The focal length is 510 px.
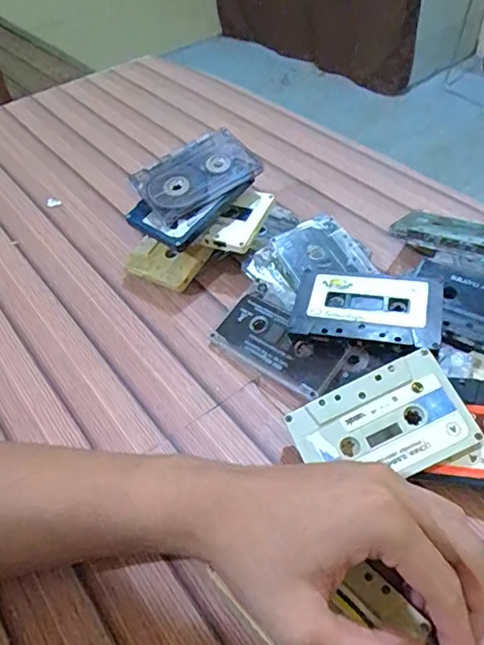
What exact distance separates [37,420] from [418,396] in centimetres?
25.3

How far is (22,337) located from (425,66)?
231.4cm

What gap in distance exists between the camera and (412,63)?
2.185m

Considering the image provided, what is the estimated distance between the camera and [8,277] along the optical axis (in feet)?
1.523

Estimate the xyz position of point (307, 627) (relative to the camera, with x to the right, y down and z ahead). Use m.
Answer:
(0.027, 0.126, 0.212)

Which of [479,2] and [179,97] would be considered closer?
[179,97]

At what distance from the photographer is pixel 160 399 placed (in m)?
0.363

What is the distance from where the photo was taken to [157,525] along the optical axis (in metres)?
0.243

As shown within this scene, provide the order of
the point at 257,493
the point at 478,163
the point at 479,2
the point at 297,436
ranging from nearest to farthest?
the point at 257,493, the point at 297,436, the point at 478,163, the point at 479,2

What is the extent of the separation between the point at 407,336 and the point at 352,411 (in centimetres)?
6.5

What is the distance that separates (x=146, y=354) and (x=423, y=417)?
20.3 centimetres

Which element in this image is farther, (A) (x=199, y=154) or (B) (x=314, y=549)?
(A) (x=199, y=154)

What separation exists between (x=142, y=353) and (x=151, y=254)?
99 millimetres

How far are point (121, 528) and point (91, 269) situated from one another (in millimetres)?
269

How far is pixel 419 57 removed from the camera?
2178 mm

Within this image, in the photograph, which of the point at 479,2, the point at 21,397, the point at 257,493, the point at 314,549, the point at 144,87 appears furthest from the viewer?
the point at 479,2

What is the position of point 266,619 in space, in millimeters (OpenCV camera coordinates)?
(10, 127, 219)

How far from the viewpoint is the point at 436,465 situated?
0.973 ft

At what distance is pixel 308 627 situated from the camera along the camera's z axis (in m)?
0.212

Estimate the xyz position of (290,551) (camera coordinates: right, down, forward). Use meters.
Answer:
(0.021, 0.100, 0.224)

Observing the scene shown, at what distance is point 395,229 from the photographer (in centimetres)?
42.5

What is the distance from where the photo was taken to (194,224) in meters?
0.418

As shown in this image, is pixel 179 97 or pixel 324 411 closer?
pixel 324 411
